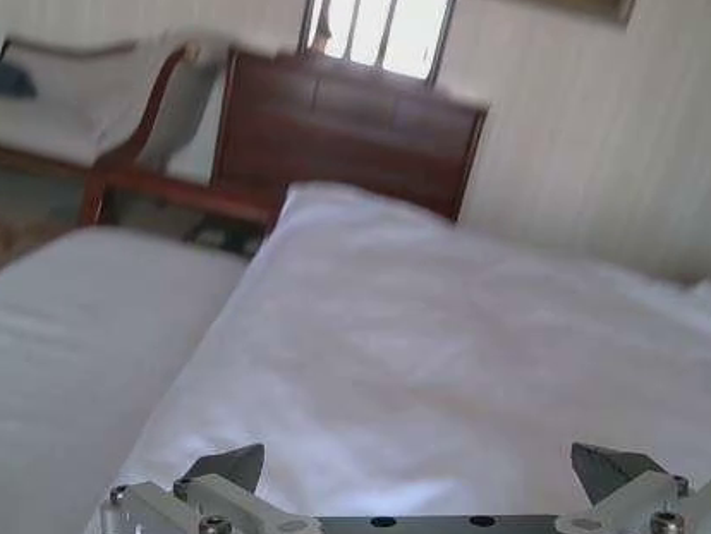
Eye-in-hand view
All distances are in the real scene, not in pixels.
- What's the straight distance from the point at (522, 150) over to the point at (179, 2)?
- 179 cm
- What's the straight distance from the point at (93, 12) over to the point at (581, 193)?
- 253 cm
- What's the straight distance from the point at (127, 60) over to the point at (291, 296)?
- 264 cm
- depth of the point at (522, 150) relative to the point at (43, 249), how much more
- 202 cm
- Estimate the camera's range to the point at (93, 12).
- 330 cm
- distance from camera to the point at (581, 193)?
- 343 cm
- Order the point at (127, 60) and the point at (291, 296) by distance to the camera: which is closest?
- the point at (291, 296)
